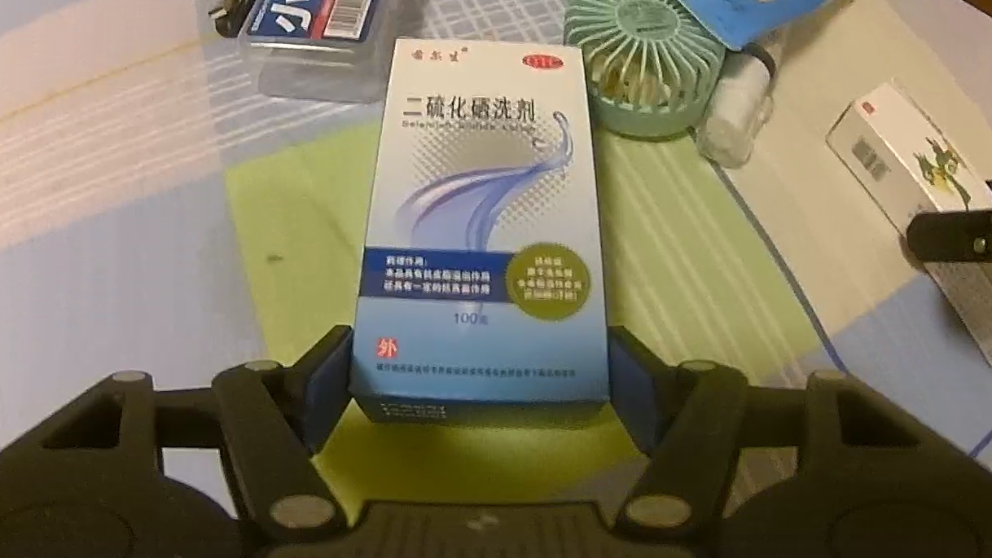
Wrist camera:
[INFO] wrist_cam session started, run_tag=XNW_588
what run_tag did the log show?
XNW_588
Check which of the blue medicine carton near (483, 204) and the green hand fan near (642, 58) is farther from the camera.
green hand fan
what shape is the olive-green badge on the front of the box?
round
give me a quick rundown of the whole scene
A white and blue box with Chinese text sits between the black gripper fingers, over a patterned cloth in blue, green and pale tones. Behind it are a small green fan, a clear plastic case with a blue label, and a small white container with a clear end. Another white box lies off to the right.
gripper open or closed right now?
It's open, with its fingers apart on either side of a box.
